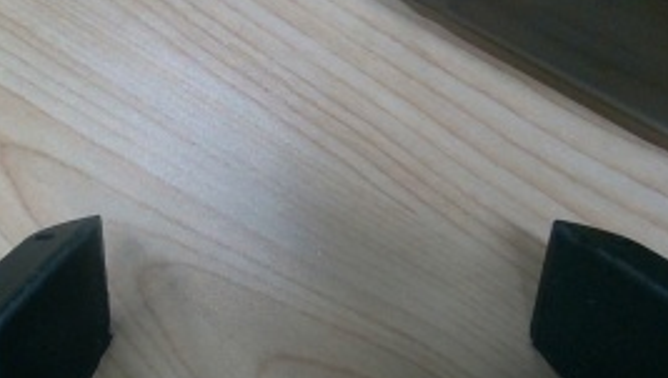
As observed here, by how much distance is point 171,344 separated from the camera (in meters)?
0.096

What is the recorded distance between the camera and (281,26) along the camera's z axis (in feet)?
0.462

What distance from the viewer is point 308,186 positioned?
0.382 ft

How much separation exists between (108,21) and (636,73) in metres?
0.126

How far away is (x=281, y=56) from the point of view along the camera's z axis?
0.444 ft

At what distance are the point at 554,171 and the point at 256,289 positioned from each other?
0.228 feet

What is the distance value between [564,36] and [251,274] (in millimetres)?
90

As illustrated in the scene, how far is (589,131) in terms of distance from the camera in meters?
0.132

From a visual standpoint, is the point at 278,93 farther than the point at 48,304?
Yes

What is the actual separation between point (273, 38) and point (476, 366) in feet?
0.293

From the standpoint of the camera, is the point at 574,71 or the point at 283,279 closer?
the point at 283,279

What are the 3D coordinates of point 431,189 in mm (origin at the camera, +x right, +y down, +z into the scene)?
(20, 0, 119)

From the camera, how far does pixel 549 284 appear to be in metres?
0.089

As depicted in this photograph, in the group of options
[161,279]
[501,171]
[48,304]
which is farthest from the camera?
[501,171]

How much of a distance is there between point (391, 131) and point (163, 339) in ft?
0.219

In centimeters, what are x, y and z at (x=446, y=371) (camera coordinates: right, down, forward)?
(2.0, 3.3, 9.9)

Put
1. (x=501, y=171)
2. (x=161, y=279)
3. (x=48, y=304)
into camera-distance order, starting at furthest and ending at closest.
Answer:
1. (x=501, y=171)
2. (x=161, y=279)
3. (x=48, y=304)

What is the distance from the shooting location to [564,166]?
0.126m

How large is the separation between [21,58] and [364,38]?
0.085 meters

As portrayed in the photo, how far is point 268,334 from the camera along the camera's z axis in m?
0.099

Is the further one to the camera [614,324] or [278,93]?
[278,93]

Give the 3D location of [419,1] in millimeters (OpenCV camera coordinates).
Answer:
(21, -48, 146)

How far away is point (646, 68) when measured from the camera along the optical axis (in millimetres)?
129
